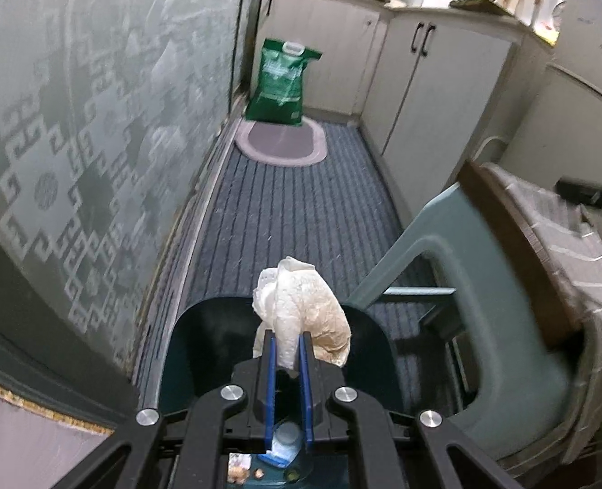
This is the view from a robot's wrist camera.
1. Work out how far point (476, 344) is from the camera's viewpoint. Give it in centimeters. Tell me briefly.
In camera coordinates, point (476, 344) has a depth of 18.2 centimeters.
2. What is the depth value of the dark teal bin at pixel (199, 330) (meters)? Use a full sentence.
Looking through the camera, the dark teal bin at pixel (199, 330) is about 0.270 meters away.
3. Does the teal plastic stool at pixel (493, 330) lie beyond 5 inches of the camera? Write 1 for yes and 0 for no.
1
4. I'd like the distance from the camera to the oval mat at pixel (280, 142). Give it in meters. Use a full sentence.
Seen from the camera, the oval mat at pixel (280, 142) lies at a depth of 1.101 meters.
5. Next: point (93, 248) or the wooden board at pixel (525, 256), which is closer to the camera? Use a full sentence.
Of point (93, 248) and the wooden board at pixel (525, 256), the lower depth value goes to the wooden board at pixel (525, 256).
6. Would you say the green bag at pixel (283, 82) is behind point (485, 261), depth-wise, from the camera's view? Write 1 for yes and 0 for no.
1
